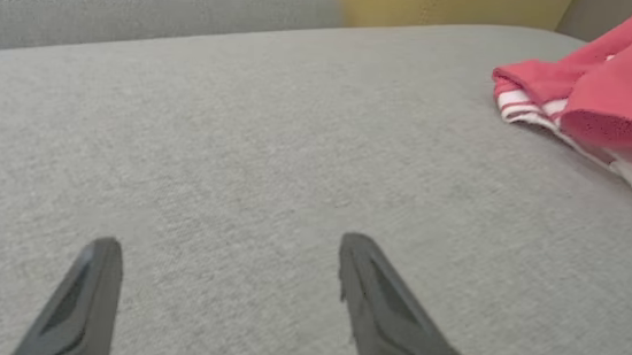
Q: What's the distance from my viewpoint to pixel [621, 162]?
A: approximately 297 mm
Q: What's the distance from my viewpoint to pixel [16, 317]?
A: approximately 127 mm
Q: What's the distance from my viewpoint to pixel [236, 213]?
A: approximately 183 mm
